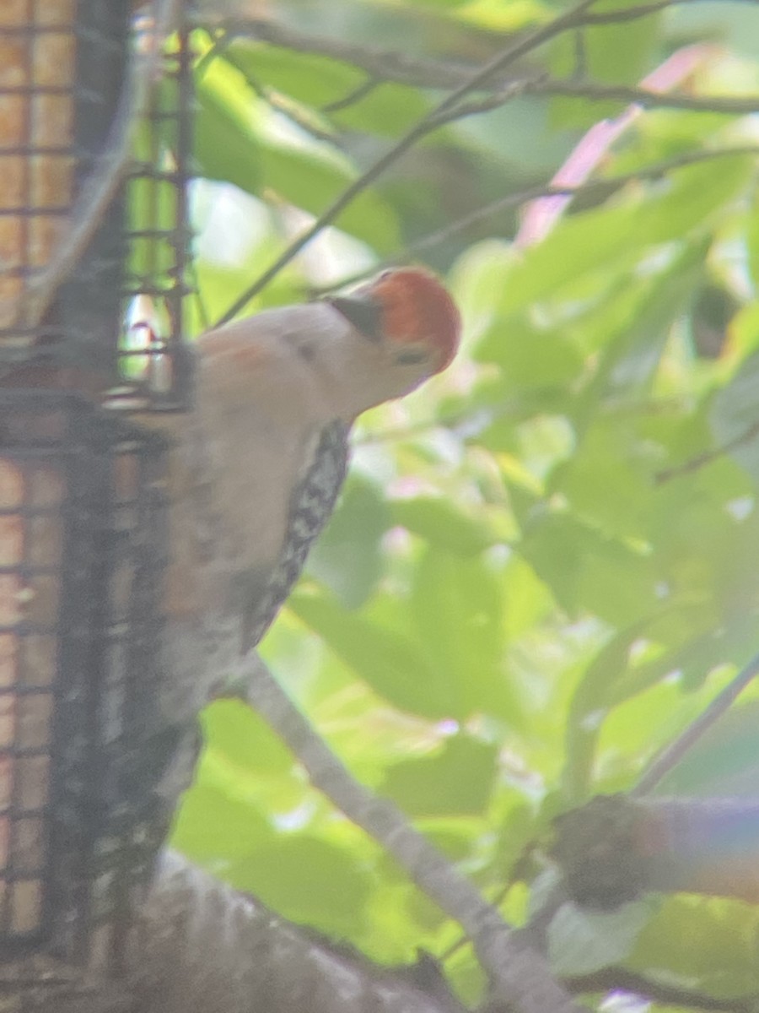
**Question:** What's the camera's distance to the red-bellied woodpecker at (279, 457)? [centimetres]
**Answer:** Somewhere near 49.9 centimetres.

